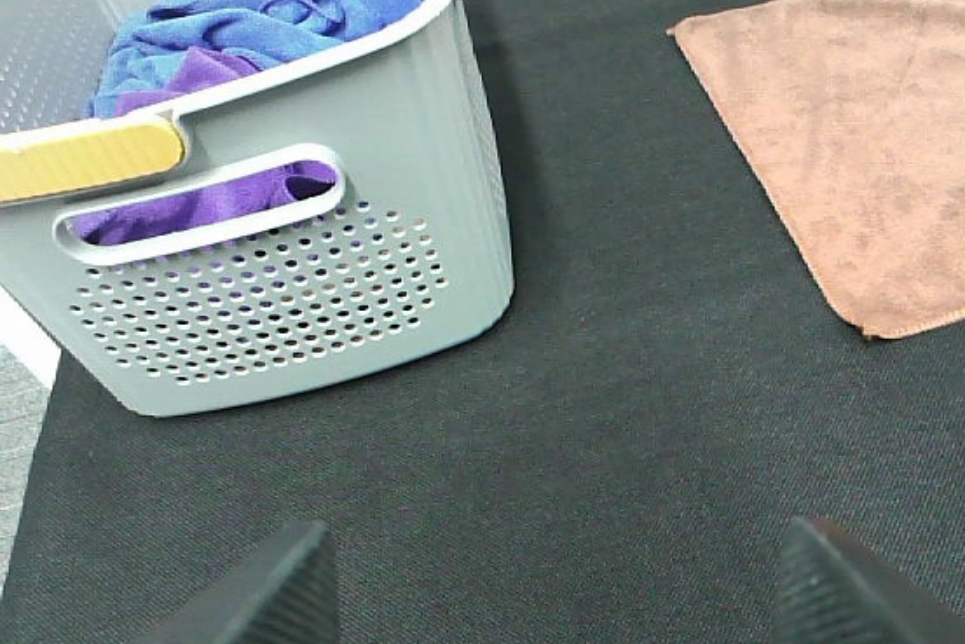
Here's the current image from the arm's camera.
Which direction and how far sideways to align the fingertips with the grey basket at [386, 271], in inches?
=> left: 3.0 inches
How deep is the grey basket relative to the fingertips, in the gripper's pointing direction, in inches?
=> 11.5 inches
